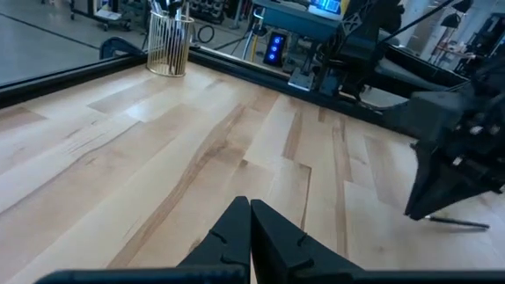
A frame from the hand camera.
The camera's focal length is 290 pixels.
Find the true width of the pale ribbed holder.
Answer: The pale ribbed holder is approximately 7.4 cm in width.
